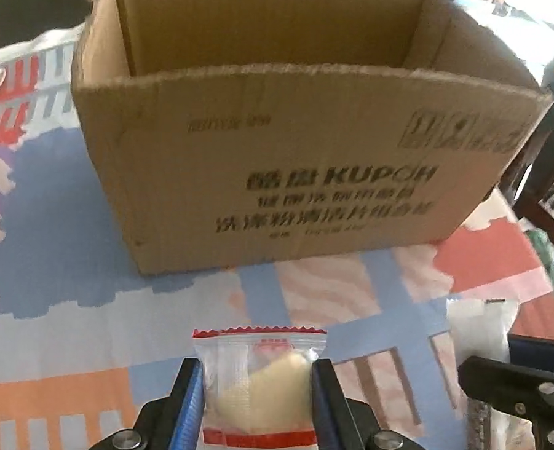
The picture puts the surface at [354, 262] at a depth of 0.259m.
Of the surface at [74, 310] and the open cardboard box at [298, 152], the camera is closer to the open cardboard box at [298, 152].
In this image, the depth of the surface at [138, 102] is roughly 0.124m.
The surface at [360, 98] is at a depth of 0.143m.
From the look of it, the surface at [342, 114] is 0.149m from the camera.
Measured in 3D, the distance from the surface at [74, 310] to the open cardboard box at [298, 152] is 0.173m.
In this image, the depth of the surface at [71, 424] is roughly 0.174m.
